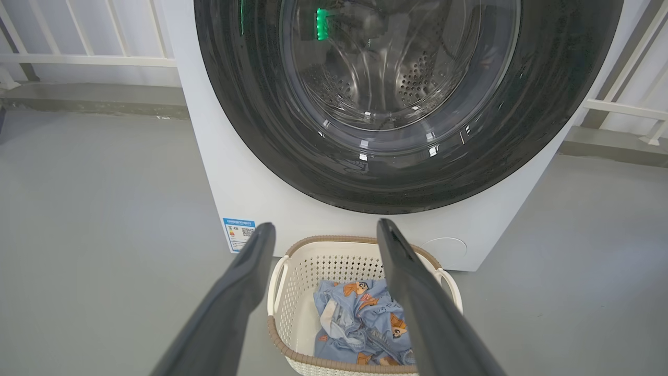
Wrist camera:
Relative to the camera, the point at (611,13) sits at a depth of 0.24 meters.
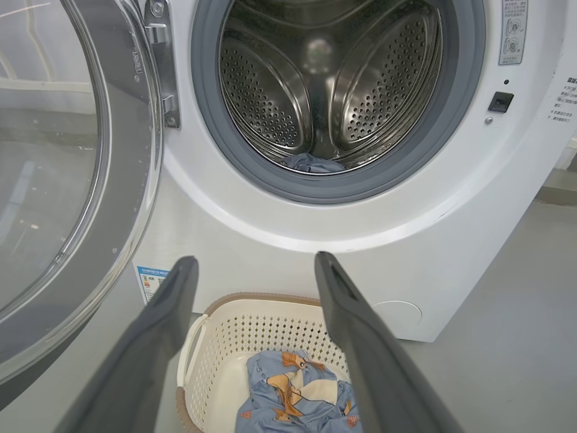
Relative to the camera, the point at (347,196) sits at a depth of 0.42 meters.
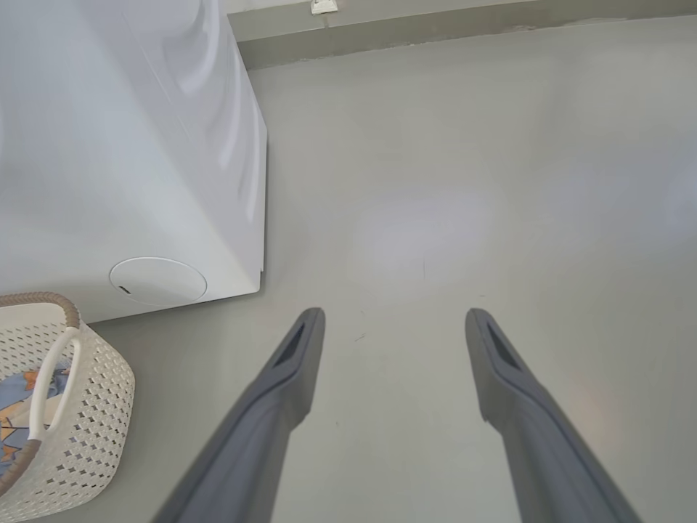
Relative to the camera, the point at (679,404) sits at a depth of 0.35 meters.
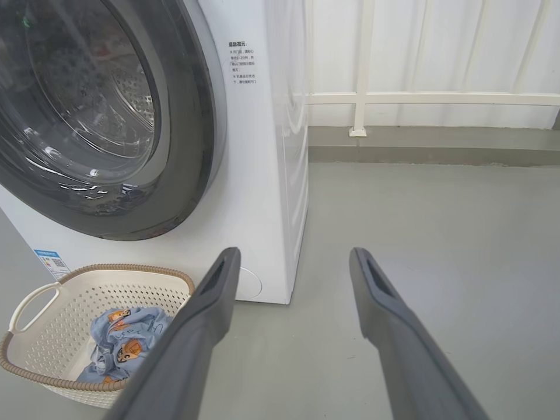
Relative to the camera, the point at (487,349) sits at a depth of 0.50 meters.
